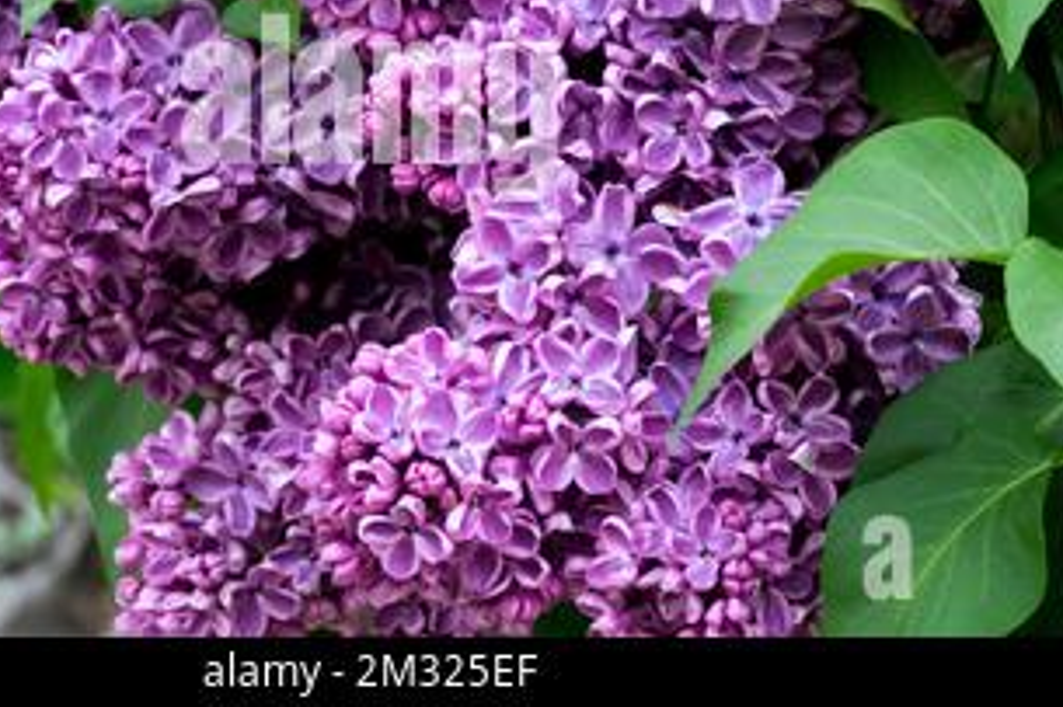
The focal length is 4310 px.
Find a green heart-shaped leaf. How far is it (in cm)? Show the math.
Location: (873, 228)
Edge pixels: (688, 398), (1005, 154)
Size in pixels = √((1005 − 688)² + (398 − 154)²) = 400 px
True size ≈ 8.5 cm
Distance from the camera = focal length × true size / size in pixels = 4310 × 8.5 / 400 = 91.6 cm
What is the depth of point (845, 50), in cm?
99.5
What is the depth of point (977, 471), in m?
0.943
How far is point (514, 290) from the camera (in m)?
0.953
